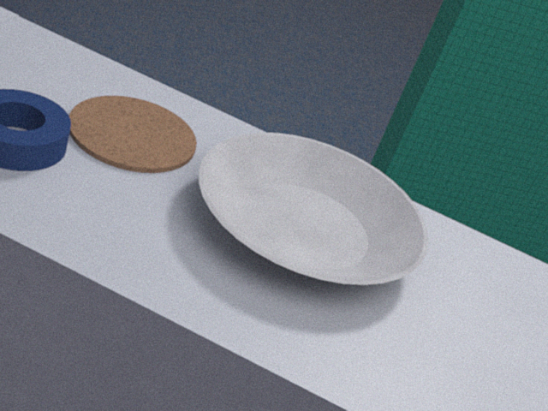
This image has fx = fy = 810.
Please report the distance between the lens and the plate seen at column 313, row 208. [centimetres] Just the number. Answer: 54.4
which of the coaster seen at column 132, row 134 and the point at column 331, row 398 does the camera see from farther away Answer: coaster seen at column 132, row 134
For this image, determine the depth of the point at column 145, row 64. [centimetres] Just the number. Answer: 291.4
